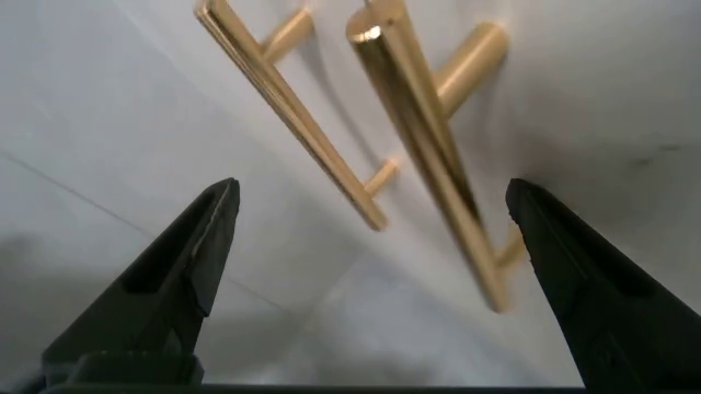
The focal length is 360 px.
[request] Give the depth of the spot at (24, 329) relative to the camera.
[reply] The spot at (24, 329) sits about 50.4 centimeters away.
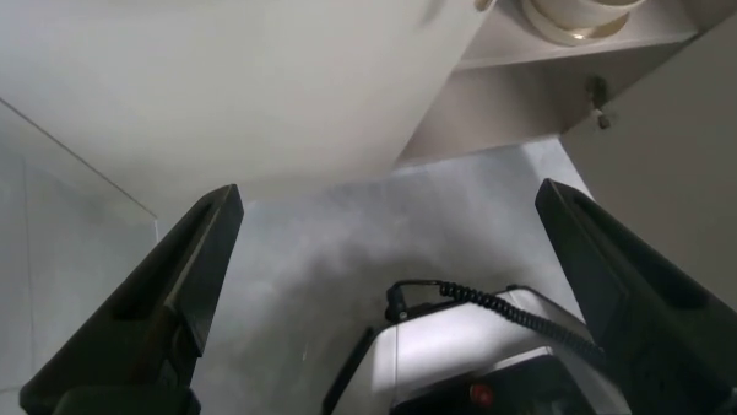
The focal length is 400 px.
[request] Give the depth of the spot at (650, 12) relative to the camera.
[reply] The spot at (650, 12) sits about 52.6 centimeters away.
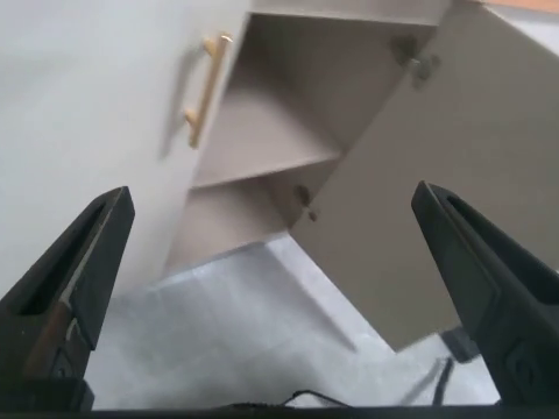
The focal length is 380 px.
[request] Give the depth of the spot at (367, 189) relative to the camera.
[reply] The spot at (367, 189) sits about 79.3 centimeters away.
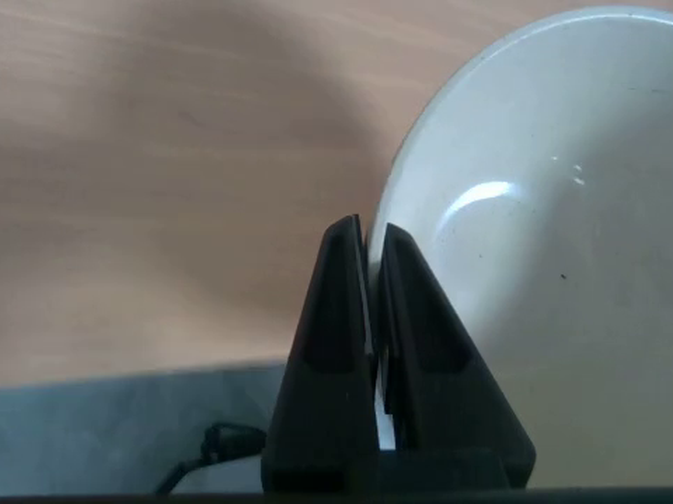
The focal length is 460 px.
[request] Give the depth of the spot at (96, 38) relative to the camera.
[reply] The spot at (96, 38) sits about 17.7 centimeters away.
